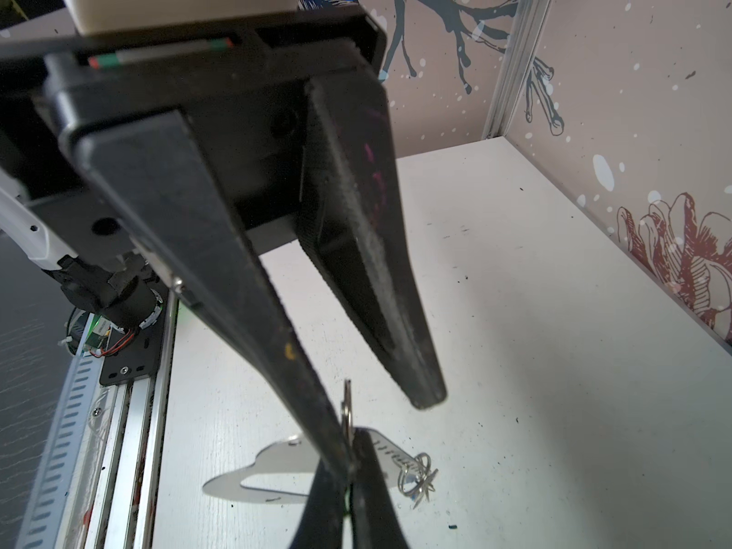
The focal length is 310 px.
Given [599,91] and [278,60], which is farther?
[599,91]

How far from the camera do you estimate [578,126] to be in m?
0.586

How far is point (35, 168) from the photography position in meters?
0.066

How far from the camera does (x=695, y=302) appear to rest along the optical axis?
1.554ft

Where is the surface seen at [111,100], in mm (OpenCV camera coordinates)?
(-48, -31, 55)

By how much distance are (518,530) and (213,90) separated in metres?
0.409

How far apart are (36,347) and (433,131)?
0.827 m

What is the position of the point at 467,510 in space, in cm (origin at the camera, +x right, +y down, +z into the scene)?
(10.1, 22.3, 32.0)

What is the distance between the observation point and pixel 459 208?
0.583 metres

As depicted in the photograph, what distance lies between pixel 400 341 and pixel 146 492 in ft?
1.335

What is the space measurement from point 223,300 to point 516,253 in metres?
0.534

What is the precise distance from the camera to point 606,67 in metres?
0.518

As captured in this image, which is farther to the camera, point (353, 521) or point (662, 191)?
point (662, 191)

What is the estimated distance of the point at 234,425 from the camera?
0.366 meters

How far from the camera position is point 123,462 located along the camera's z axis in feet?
1.122

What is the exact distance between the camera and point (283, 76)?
7.1 centimetres

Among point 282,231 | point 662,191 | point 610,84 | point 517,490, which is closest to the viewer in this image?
point 282,231

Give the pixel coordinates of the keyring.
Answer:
(414, 477)
